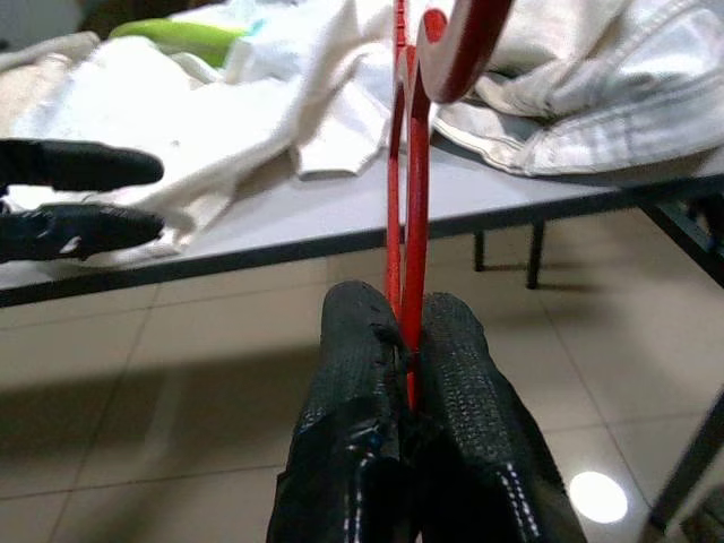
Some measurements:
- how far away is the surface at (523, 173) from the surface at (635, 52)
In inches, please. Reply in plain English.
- A string stretched from the surface at (635, 52) to the surface at (523, 173) would measure 3.5 inches.
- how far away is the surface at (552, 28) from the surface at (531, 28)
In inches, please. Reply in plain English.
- A string stretched from the surface at (531, 28) to the surface at (552, 28) would measure 0.6 inches.
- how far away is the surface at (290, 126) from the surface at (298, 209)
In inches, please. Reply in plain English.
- A string stretched from the surface at (298, 209) to the surface at (290, 126) would measure 2.4 inches.
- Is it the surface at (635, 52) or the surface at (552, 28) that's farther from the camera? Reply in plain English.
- Between the surface at (635, 52) and the surface at (552, 28), the greater distance from the camera belongs to the surface at (552, 28).
